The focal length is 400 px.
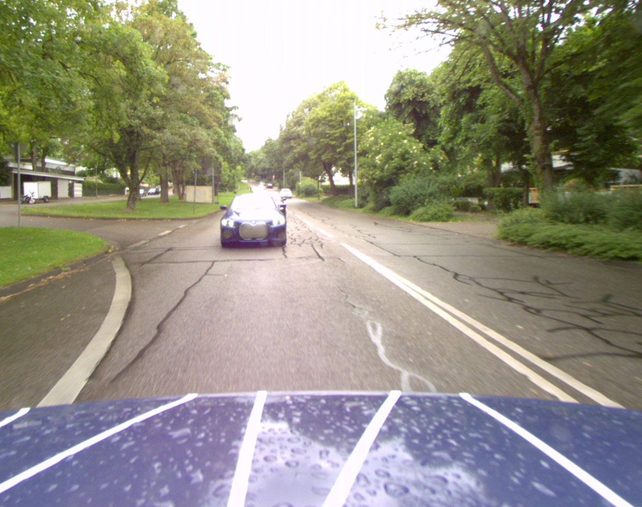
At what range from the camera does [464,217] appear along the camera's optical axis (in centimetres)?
2214

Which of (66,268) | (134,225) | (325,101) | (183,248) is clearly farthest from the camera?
(325,101)

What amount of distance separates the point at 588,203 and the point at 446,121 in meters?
14.5

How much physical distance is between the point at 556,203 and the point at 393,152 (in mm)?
11552

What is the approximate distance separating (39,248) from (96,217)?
1047 centimetres

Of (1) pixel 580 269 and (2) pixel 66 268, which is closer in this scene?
(2) pixel 66 268

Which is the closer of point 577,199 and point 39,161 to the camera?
point 577,199

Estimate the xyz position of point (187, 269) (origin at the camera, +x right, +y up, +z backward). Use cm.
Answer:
(-294, -35, -841)

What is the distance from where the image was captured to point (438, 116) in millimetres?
29220

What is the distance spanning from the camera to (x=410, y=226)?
18237 mm

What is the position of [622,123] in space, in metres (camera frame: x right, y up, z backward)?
(5.99, 2.68, -8.68)

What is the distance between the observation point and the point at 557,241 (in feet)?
34.5

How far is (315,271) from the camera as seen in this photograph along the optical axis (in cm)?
813

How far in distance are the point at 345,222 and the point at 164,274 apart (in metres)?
12.6

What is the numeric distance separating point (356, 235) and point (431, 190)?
8.93 m

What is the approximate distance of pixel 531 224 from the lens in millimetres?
12152

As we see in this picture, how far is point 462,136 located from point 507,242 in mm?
13392

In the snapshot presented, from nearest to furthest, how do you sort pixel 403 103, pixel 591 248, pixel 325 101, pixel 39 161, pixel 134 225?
1. pixel 591 248
2. pixel 134 225
3. pixel 403 103
4. pixel 325 101
5. pixel 39 161

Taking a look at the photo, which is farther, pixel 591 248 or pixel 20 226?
pixel 20 226

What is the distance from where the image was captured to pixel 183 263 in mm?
9003

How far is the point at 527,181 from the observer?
20763 millimetres

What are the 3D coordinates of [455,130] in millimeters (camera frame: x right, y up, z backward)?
(8077, 7650, -24926)

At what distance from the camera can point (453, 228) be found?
17.4 m
